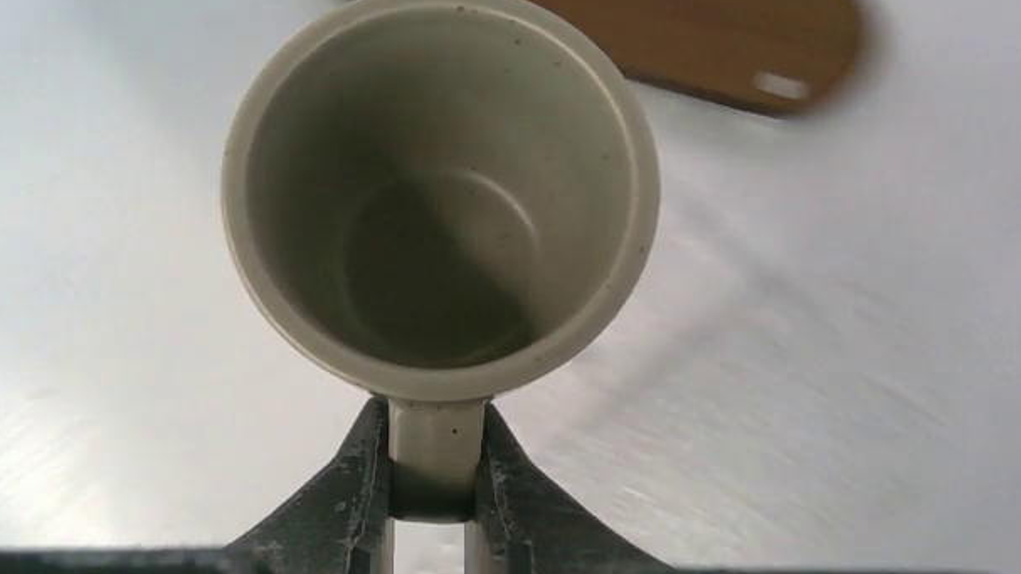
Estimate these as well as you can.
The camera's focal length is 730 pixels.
| closest to lens, the handle or the mug | the handle |
| the brown wooden tray distance to camera | 37.6cm |
| the mug breadth | 6.2cm |
| est. distance the mug located at (444, 172) to the handle located at (434, 428) | 5.3cm |
